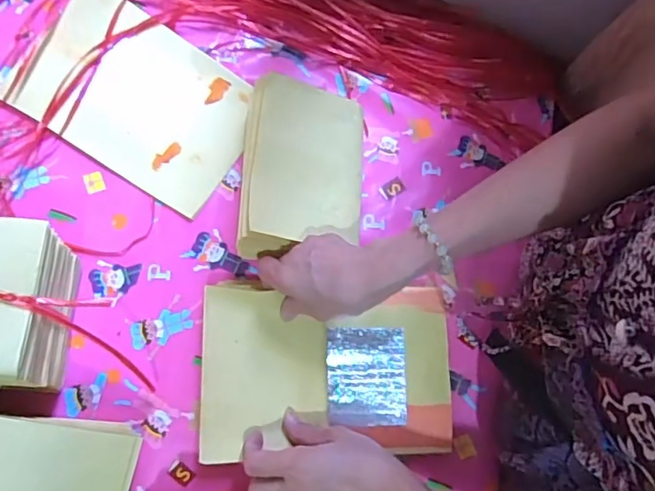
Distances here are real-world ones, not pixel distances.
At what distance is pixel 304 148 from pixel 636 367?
1.137 feet

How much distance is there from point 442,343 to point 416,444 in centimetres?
10.0

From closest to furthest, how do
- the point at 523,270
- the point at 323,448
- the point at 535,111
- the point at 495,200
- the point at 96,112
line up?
the point at 495,200, the point at 323,448, the point at 523,270, the point at 96,112, the point at 535,111

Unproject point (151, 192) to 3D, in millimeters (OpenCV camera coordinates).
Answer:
(-181, -54, 572)

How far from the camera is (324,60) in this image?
24.69 inches

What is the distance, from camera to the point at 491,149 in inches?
24.94

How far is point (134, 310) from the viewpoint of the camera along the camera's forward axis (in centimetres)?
54.3

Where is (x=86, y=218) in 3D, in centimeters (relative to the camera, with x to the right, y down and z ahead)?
(-24.3, -2.8, 55.9)

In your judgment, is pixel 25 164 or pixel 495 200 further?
pixel 25 164

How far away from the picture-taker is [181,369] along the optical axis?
1.759 feet

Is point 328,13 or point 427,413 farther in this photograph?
point 328,13

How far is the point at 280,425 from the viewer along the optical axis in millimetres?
512

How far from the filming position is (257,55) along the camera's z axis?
2.046 feet

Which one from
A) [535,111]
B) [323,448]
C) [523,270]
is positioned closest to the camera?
[323,448]

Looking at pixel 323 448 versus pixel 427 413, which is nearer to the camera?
pixel 323 448

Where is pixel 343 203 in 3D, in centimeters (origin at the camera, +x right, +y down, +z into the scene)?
(1.6, -4.2, 54.3)

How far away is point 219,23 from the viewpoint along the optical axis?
2.037 feet

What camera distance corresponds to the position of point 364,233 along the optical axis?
597 mm

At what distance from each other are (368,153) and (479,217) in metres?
0.23

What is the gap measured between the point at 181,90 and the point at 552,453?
498 millimetres

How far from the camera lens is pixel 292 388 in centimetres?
52.2

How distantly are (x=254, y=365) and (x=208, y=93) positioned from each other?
29.5 cm

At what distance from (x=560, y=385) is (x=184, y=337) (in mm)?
343
